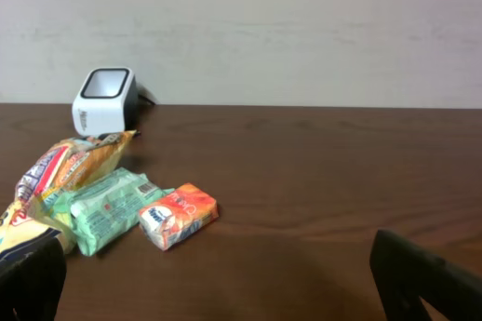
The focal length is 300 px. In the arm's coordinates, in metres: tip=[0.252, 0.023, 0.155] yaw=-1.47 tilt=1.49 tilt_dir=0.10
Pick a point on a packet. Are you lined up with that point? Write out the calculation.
Packet: at (173, 217)
Going straight down, the gripper lands: below the picture
Offset right in the picture ≈ -0.044 m
Offset up in the picture ≈ 0.164 m
Picture right, in the arm's axes = (cos(yaw), sin(yaw)) = (cos(-1.47), sin(-1.47)) = (0.101, -0.995)
Picture up, in the arm's axes = (-sin(yaw), cos(yaw)) = (0.995, 0.101)
Move = offset right × picture right + offset up × picture up = -0.044 × (0.101, -0.995) + 0.164 × (0.995, 0.101) = (0.159, 0.060) m
Goal = tip + move = (0.252, 0.023) + (0.159, 0.060) = (0.411, 0.083) m
Distance to move = √(0.159² + 0.060²) = 0.170 m
Lined up (within 0.02 m)? 0.170 ≥ 0.02, so no
